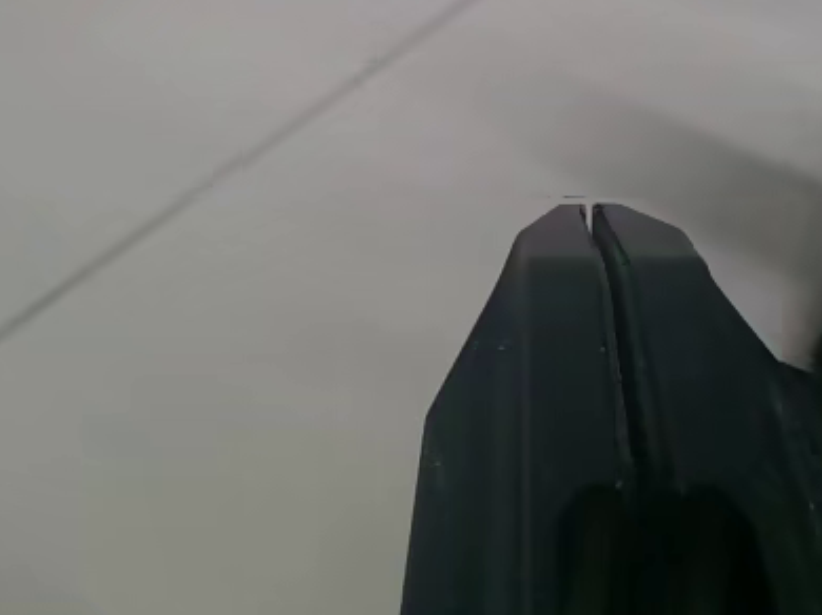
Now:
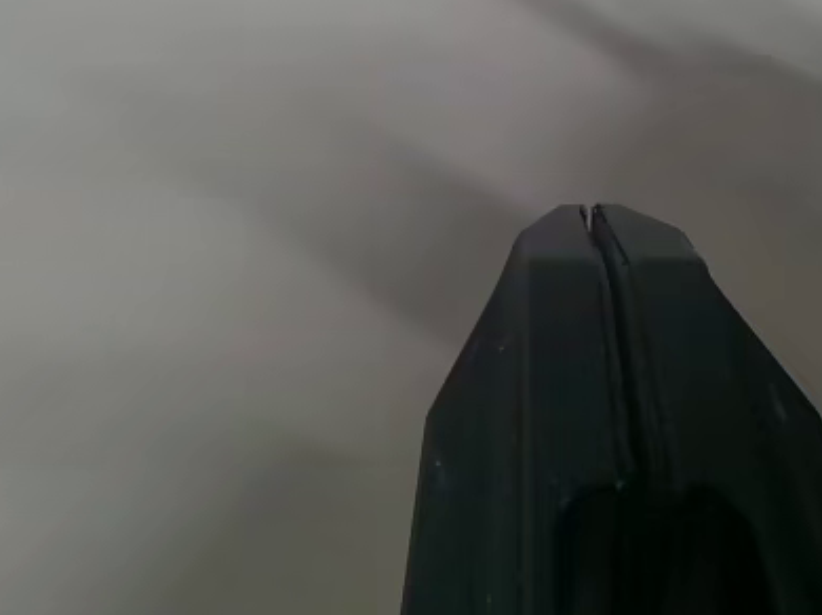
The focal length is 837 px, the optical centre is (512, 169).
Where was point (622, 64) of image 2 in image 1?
hidden
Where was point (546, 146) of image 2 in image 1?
hidden
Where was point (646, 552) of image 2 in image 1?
on the gripper
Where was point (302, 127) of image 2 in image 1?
[402, 382]
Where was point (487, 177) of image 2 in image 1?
hidden
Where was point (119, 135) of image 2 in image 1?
[274, 404]
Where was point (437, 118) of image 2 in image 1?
hidden
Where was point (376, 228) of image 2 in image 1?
hidden
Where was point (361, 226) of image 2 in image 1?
hidden
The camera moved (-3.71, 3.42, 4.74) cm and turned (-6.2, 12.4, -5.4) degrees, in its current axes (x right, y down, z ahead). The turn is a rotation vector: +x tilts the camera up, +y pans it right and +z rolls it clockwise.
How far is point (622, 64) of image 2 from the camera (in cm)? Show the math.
Match in image 1: hidden, so can't triangulate
Estimated depth ≈ 19.3 cm
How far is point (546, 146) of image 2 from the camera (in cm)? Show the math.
Match in image 1: hidden, so can't triangulate
Estimated depth ≈ 16.9 cm
